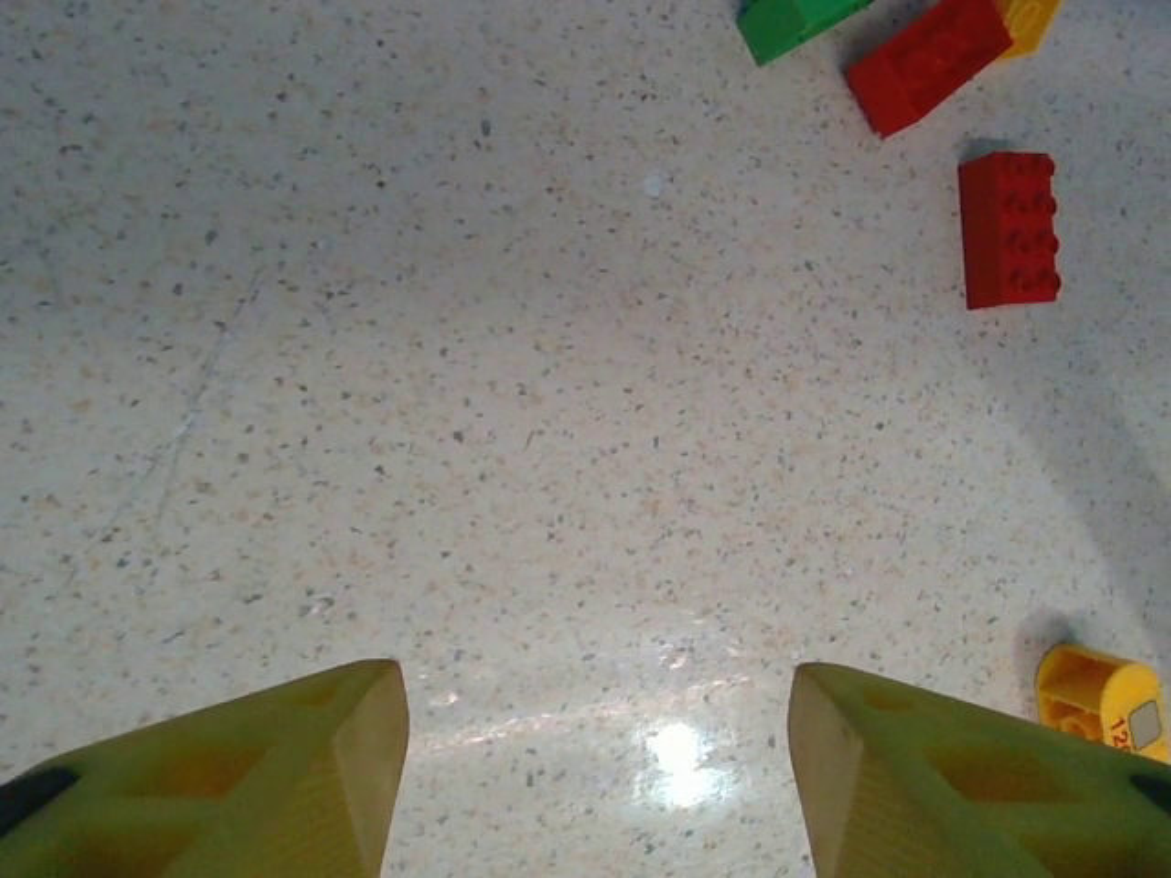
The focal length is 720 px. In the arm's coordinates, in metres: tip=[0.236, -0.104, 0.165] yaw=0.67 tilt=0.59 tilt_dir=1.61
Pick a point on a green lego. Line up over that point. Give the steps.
Green lego: at (774, 26)
Going straight down, the gripper lands at: (428, 538)
Error right in the picture ≈ 0.122 m
Error up in the picture ≈ 0.185 m
Picture right, in the arm's axes = (cos(yaw), sin(yaw)) = (cos(0.67), sin(0.67)) = (0.784, 0.621)
Picture up, in the arm's axes = (-sin(yaw), cos(yaw)) = (-0.621, 0.784)
Move = error right × picture right + error up × picture up = 0.122 × (0.784, 0.621) + 0.185 × (-0.621, 0.784) = (-0.019, 0.221) m
Goal = tip + move = (0.236, -0.104) + (-0.019, 0.221) = (0.217, 0.117) m
Length of the move = √((-0.019)² + 0.221²) = 0.222 m
Lined up before the move (within 0.02 m)? 0.222 ≥ 0.02, so no
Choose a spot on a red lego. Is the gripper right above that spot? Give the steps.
Red lego: at (1007, 191)
Going straight down, the gripper lands at: (428, 538)
Error right in the picture ≈ 0.235 m
Error up in the picture ≈ 0.137 m
Picture right, in the arm's axes = (cos(yaw), sin(yaw)) = (cos(0.67), sin(0.67)) = (0.784, 0.621)
Picture up, in the arm's axes = (-sin(yaw), cos(yaw)) = (-0.621, 0.784)
Move = error right × picture right + error up × picture up = 0.235 × (0.784, 0.621) + 0.137 × (-0.621, 0.784) = (0.099, 0.253) m
Goal = tip + move = (0.236, -0.104) + (0.099, 0.253) = (0.335, 0.149) m
Length of the move = √(0.099² + 0.253²) = 0.272 m
Lined up (within 0.02 m)? 0.272 ≥ 0.02, so no
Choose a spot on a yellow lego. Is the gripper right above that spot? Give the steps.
Yellow lego: at (1095, 695)
Going straight down, the gripper lands at: (428, 538)
Error right in the picture ≈ 0.280 m
Error up in the picture ≈ -0.079 m
Picture right, in the arm's axes = (cos(yaw), sin(yaw)) = (cos(0.67), sin(0.67)) = (0.784, 0.621)
Picture up, in the arm's axes = (-sin(yaw), cos(yaw)) = (-0.621, 0.784)
Move = error right × picture right + error up × picture up = 0.280 × (0.784, 0.621) + (-0.079) × (-0.621, 0.784) = (0.269, 0.112) m
Goal = tip + move = (0.236, -0.104) + (0.269, 0.112) = (0.505, 0.008) m
Length of the move = √(0.269² + 0.112²) = 0.291 m
Lined up (within 0.02 m)? 0.291 ≥ 0.02, so no
